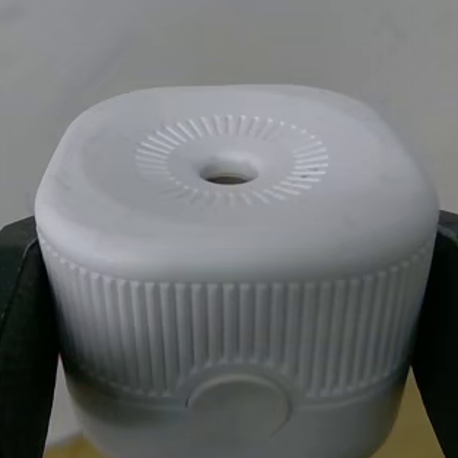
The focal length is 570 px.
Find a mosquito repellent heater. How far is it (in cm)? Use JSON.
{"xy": [235, 253], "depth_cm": 6.4}
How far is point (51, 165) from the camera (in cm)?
8.3
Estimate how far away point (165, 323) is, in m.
0.067
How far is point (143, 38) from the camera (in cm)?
25.5
